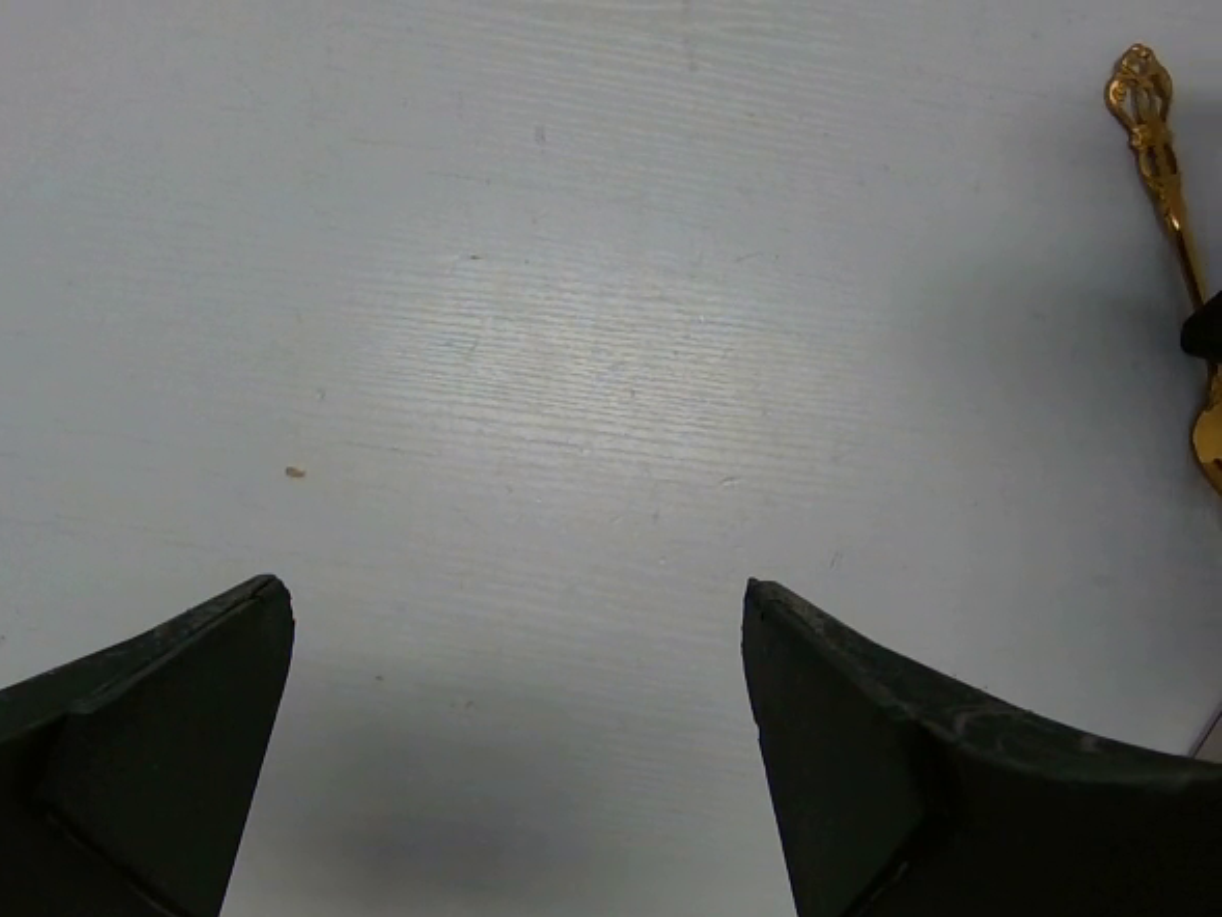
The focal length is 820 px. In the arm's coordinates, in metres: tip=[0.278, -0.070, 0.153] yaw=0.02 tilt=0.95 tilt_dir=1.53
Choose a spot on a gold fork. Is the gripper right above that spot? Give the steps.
Gold fork: pixel (1142, 81)
Going straight down, the gripper lands at: (500, 579)
Error right in the image ≈ 0.242 m
Error up in the image ≈ 0.186 m
Image right, in the arm's axes = (cos(yaw), sin(yaw)) = (cos(0.02), sin(0.02)) = (1.000, 0.020)
Image up, in the arm's axes = (-sin(yaw), cos(yaw)) = (-0.020, 1.000)
Move = error right × image right + error up × image up = 0.242 × (1.000, 0.020) + 0.186 × (-0.020, 1.000) = (0.238, 0.191) m
Target = tip + move = (0.278, -0.070) + (0.238, 0.191) = (0.516, 0.121) m
Length of the move = √(0.238² + 0.191²) = 0.305 m
Lined up (within 0.02 m)? 0.305 ≥ 0.02, so no
